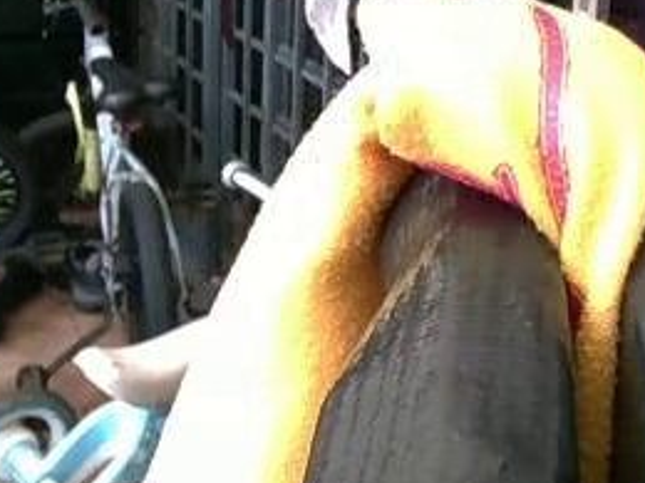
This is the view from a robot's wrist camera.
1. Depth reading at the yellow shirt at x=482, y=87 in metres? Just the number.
0.075
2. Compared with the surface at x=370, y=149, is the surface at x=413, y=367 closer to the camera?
yes
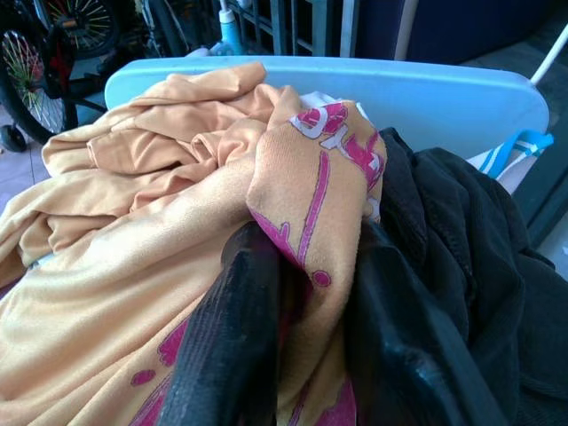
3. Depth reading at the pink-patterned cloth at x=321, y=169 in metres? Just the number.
0.076
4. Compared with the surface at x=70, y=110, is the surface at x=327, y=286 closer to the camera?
yes
